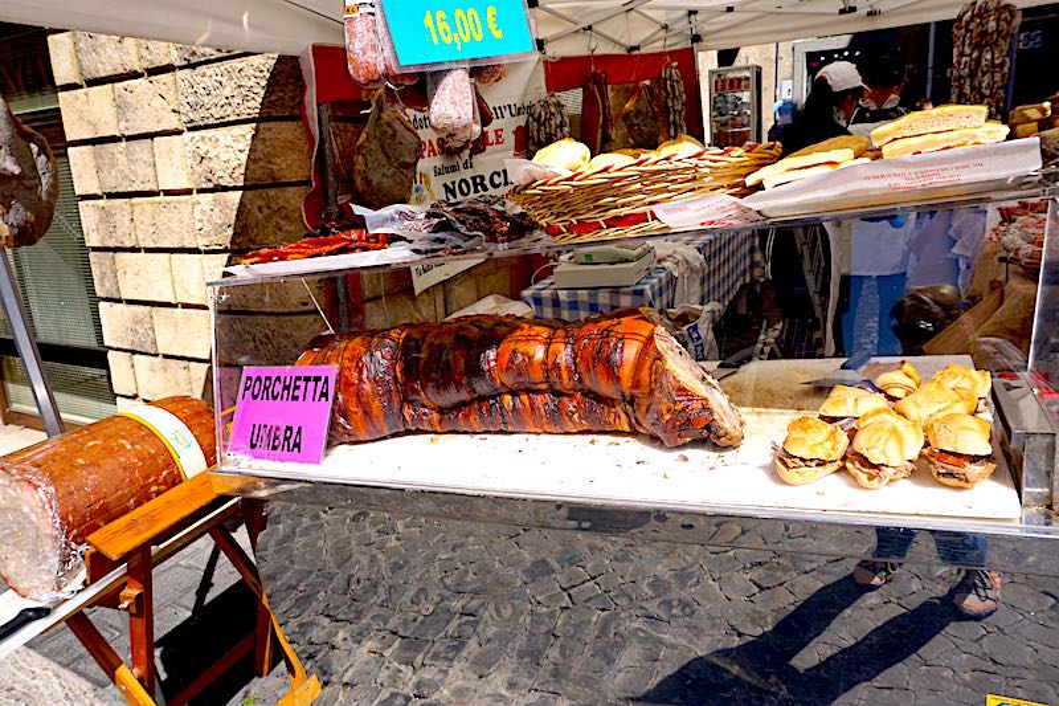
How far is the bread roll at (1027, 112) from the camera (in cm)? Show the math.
Edges: (1008, 117), (1050, 110)
Real size: about 14.9 cm
Apparent size = sqrt((1050 - 1008)^2 + (117 - 110)^2) = 43 px
Focal length: about 660 px
Depth = focal length * real size / apparent size = 660 * 14.9 / 43 = 228.7 cm
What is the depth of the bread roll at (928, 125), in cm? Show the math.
Edges: (869, 135), (987, 110)
Real size: about 23.8 cm
Apparent size = sqrt((987 - 869)^2 + (135 - 110)^2) = 121 px
Depth = focal length * real size / apparent size = 660 * 23.8 / 121 = 129.8 cm
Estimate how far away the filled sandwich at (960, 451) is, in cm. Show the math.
Edges: (961, 413), (961, 489)
Real size: about 14.5 cm
Apparent size = 489 - 413 = 76 px
Depth = focal length * real size / apparent size = 660 * 14.5 / 76 = 125.9 cm
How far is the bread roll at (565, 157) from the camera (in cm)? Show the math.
Edges: (542, 147), (590, 161)
Real size: about 13.5 cm
Apparent size = sqrt((590 - 542)^2 + (161 - 147)^2) = 50 px
Depth = focal length * real size / apparent size = 660 * 13.5 / 50 = 178.2 cm
